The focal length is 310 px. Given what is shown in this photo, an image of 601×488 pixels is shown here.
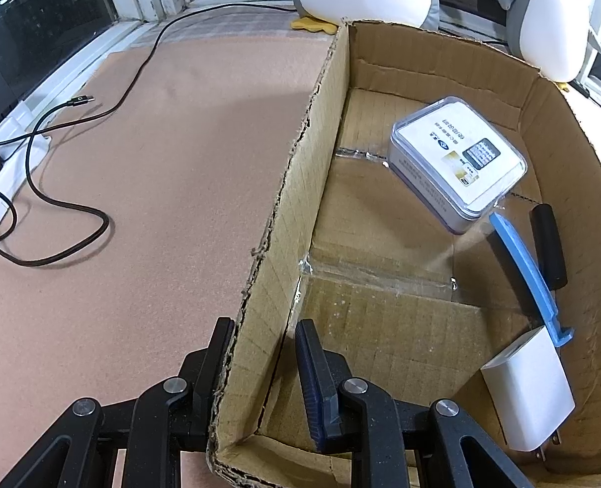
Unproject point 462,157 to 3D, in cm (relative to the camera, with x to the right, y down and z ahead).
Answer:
(9.1, -4.7, 14.8)

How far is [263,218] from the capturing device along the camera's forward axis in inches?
6.65

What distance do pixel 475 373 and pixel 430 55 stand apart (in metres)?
0.211

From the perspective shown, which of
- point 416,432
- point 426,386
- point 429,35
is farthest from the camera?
point 429,35

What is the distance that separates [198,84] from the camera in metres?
0.245

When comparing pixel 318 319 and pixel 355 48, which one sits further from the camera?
pixel 355 48

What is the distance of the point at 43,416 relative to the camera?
0.107 metres

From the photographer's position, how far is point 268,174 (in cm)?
18.5

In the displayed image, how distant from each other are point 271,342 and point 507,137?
0.772 feet

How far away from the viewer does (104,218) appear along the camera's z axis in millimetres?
170

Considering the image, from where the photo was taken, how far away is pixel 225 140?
20.2 centimetres

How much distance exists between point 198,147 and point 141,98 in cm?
11.6

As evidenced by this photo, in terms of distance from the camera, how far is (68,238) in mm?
166

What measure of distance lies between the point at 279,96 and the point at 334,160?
8.9cm

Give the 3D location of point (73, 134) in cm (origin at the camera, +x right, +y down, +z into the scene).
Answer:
(-22.0, -11.1, 22.6)

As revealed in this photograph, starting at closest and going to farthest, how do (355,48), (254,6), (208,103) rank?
(355,48)
(208,103)
(254,6)

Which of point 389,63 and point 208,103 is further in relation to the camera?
point 208,103

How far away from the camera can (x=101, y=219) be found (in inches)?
6.82

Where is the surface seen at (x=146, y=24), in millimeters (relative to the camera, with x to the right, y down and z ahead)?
(-244, -373, 365)

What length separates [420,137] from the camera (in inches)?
6.09

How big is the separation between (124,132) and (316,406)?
253 millimetres

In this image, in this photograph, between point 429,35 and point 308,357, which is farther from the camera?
point 429,35

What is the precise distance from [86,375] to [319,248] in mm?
144
